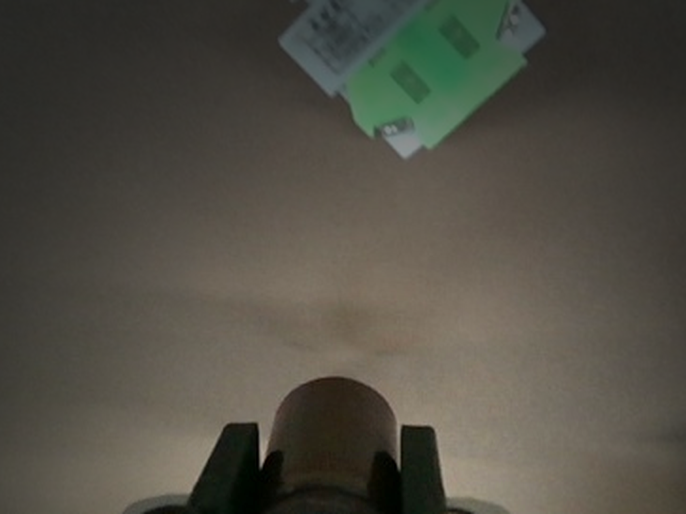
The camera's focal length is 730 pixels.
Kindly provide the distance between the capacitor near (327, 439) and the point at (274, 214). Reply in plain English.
~5.4 cm
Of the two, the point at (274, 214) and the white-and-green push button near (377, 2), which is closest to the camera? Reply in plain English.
The closer one is the white-and-green push button near (377, 2).
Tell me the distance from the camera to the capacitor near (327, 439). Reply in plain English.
15.1 cm or so.
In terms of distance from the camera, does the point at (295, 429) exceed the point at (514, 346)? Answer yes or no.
No
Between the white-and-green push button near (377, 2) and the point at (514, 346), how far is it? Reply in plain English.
Just about 9.5 cm.
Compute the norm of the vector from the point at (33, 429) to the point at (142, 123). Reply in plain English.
Best guess: 9.7 cm.
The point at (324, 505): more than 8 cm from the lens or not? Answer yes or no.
Yes
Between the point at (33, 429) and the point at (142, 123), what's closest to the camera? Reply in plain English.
The point at (142, 123) is closer.
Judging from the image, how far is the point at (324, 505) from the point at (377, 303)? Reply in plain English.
About 5.8 cm.
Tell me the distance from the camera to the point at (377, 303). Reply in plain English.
It's 18.1 cm away.
